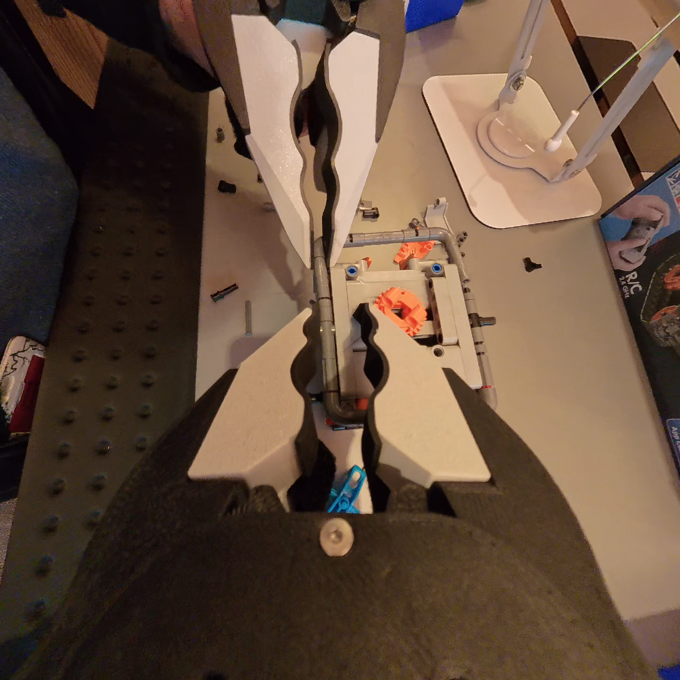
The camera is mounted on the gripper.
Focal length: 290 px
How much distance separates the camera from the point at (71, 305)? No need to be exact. 0.21 m
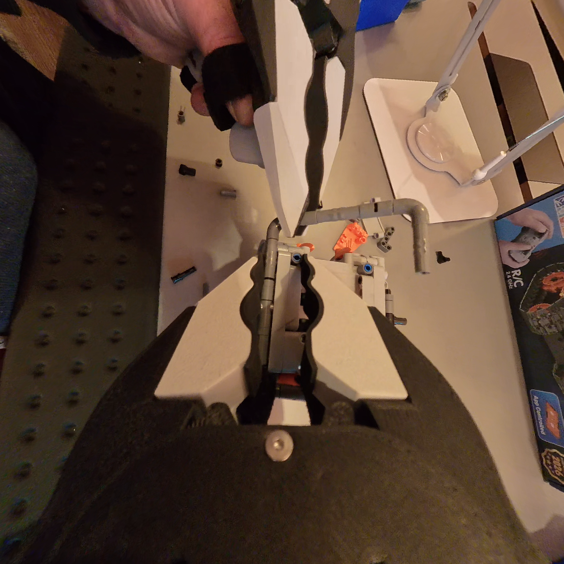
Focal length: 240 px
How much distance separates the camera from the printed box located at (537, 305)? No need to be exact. 0.28 m
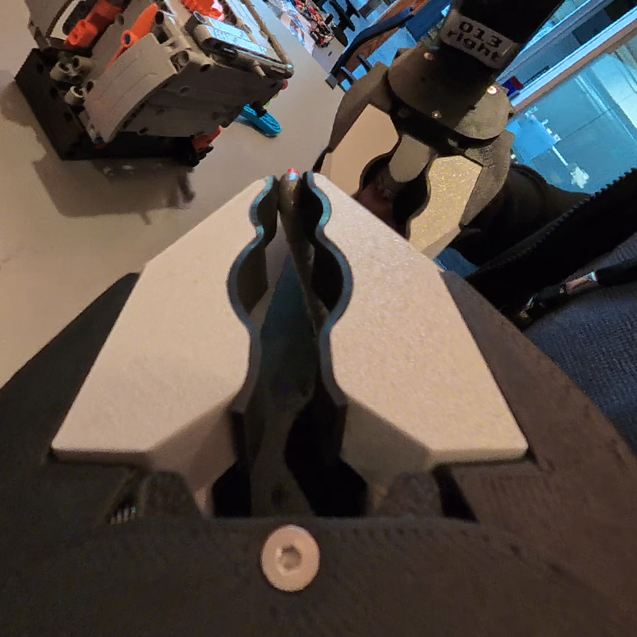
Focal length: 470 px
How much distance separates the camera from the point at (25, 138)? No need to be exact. 0.22 m
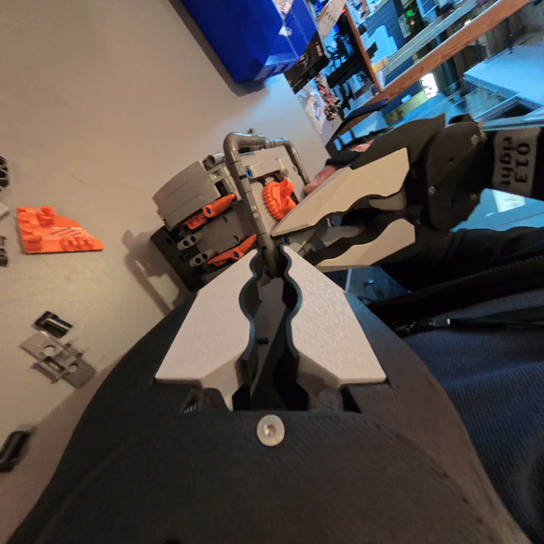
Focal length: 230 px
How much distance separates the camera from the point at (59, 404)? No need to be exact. 0.13 m
